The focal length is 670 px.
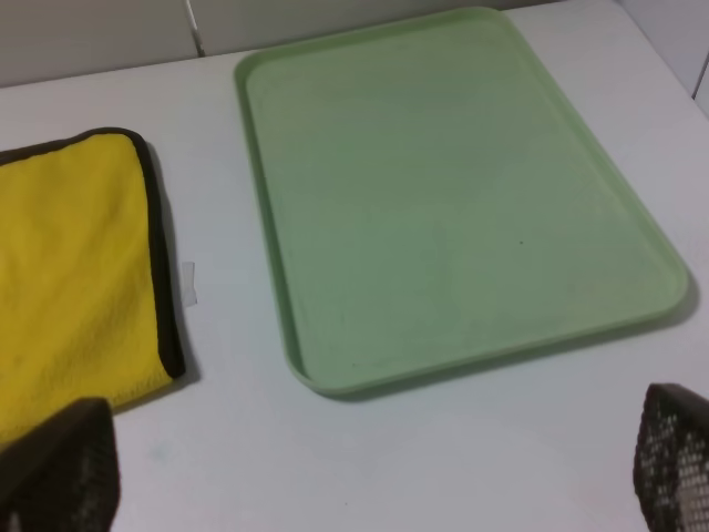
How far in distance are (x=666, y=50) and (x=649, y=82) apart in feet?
0.139

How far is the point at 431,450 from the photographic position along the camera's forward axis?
39.2 cm

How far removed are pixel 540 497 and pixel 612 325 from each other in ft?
0.413

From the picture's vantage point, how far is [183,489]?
1.265 ft

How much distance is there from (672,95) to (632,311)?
0.798ft

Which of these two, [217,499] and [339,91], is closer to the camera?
[217,499]

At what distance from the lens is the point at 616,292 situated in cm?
45.5

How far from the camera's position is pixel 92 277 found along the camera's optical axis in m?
0.471

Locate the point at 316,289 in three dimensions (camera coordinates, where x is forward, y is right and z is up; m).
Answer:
(0.471, -0.029, -0.016)

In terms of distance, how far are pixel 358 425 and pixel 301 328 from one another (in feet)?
0.263

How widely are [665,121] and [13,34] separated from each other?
22.33 inches

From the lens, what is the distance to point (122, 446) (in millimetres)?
403

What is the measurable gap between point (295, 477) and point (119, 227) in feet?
0.768

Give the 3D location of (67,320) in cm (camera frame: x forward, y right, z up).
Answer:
(44.6, -19.0, -3.5)

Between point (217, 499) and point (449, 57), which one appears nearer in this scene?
point (217, 499)

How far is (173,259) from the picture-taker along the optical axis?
496 millimetres

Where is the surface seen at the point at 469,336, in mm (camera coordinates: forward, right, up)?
(439, 73, -45)

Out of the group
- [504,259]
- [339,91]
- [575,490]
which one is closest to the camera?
[575,490]

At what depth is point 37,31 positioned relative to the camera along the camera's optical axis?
606mm

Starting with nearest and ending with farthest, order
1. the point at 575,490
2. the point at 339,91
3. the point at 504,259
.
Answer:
the point at 575,490
the point at 504,259
the point at 339,91

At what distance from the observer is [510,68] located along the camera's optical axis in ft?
2.022

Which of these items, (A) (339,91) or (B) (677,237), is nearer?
(B) (677,237)

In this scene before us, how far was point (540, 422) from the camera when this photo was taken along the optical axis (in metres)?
0.400
